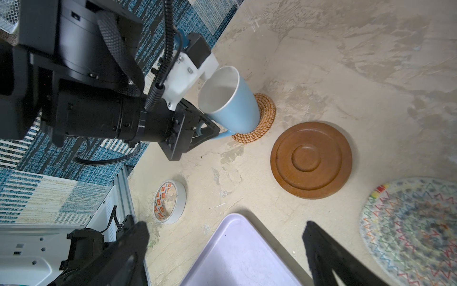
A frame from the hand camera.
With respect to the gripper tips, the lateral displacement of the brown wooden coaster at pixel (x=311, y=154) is 0.128 m right.
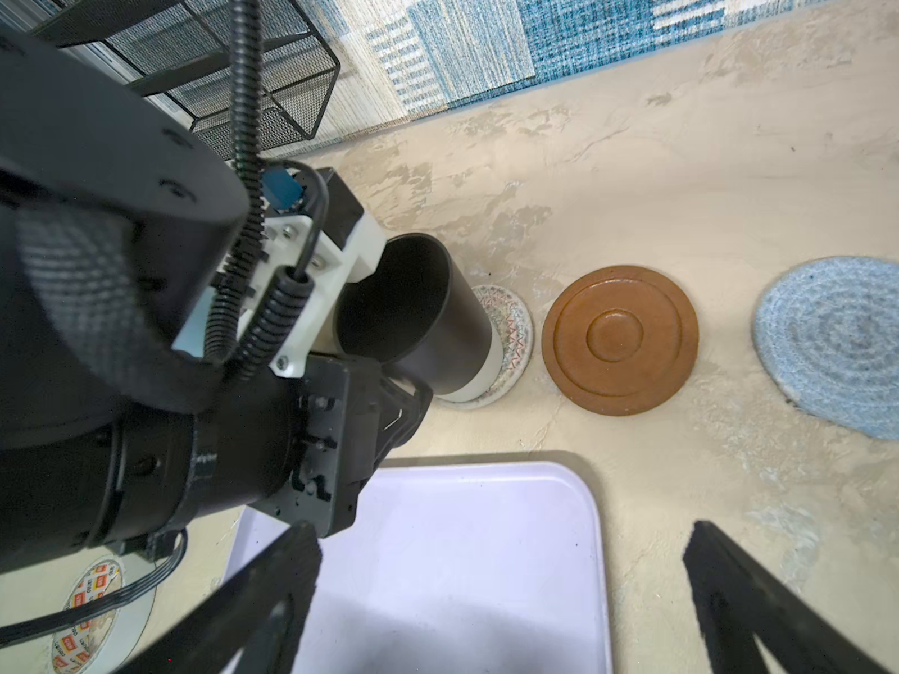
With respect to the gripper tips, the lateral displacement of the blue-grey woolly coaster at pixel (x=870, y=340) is 0.218 m right.
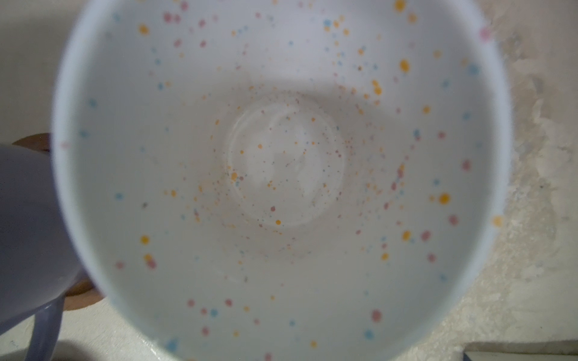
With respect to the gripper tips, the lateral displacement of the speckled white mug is 0.003 m left.
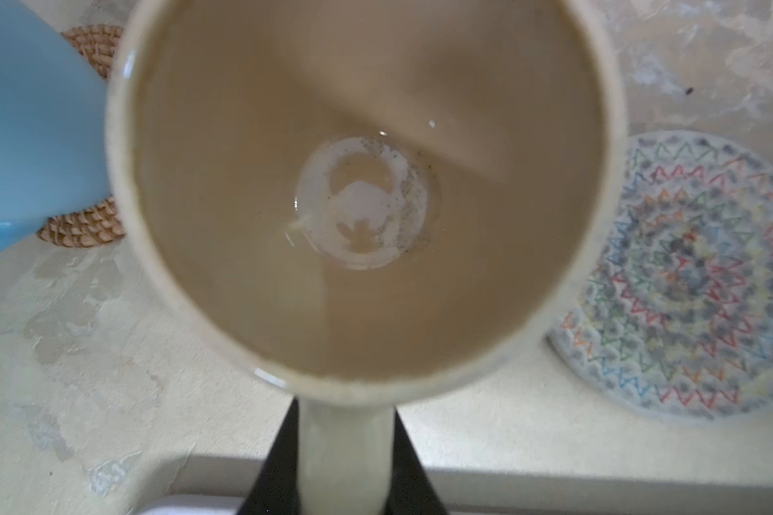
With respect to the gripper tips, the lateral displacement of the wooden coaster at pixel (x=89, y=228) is 0.125 m left.
